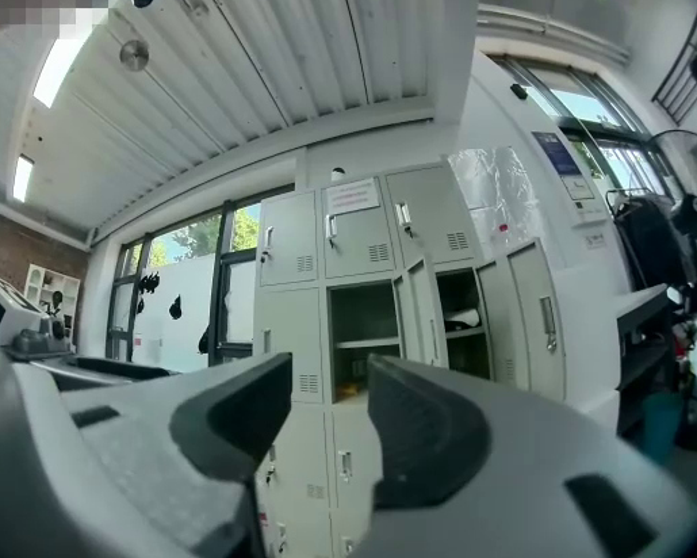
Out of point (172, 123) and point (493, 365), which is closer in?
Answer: Should be point (493, 365).
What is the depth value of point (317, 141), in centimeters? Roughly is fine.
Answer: Its depth is about 146 cm.
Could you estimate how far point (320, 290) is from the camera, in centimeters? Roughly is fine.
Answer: Point (320, 290) sits about 75 cm away.
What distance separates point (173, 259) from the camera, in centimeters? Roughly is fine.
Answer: Approximately 194 cm.
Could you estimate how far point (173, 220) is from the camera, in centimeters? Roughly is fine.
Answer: The depth is 197 cm.
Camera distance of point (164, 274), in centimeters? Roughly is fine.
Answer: It's roughly 192 cm from the lens.
